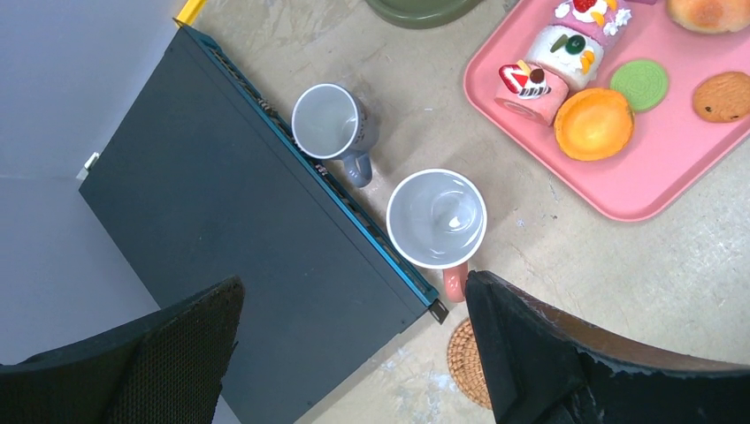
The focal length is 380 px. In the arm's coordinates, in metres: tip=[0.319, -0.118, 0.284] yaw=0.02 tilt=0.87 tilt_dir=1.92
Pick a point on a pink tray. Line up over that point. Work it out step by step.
Pink tray: pixel (631, 183)
Going straight down, the gripper lands at: (448, 242)
Gap right in the image ~ 0.150 m
Gap up in the image ~ 0.051 m
Image right, in the arm's axes = (cos(yaw), sin(yaw)) = (cos(0.02), sin(0.02)) = (1.000, 0.020)
Image up, in the arm's axes = (-sin(yaw), cos(yaw)) = (-0.020, 1.000)
Move = gap right * image right + gap up * image up = 0.150 * (1.000, 0.020) + 0.051 * (-0.020, 1.000) = (0.149, 0.054) m
New position = tip + move = (0.319, -0.118) + (0.149, 0.054) = (0.468, -0.064) m
Length of the move = sqrt(0.149**2 + 0.054**2) = 0.158 m
Already lined up (within 0.02 m)? 0.158 >= 0.02, so no
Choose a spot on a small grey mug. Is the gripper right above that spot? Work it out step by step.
Small grey mug: pixel (334, 130)
Going straight down, the gripper lands at: (448, 242)
Gap right in the image ~ -0.110 m
Gap up in the image ~ 0.100 m
Image right, in the arm's axes = (cos(yaw), sin(yaw)) = (cos(0.02), sin(0.02)) = (1.000, 0.020)
Image up, in the arm's axes = (-sin(yaw), cos(yaw)) = (-0.020, 1.000)
Move = gap right * image right + gap up * image up = -0.110 * (1.000, 0.020) + 0.100 * (-0.020, 1.000) = (-0.112, 0.098) m
New position = tip + move = (0.319, -0.118) + (-0.112, 0.098) = (0.207, -0.020) m
Length of the move = sqrt((-0.112)**2 + 0.098**2) = 0.149 m
Lined up (within 0.02 m)? 0.149 >= 0.02, so no
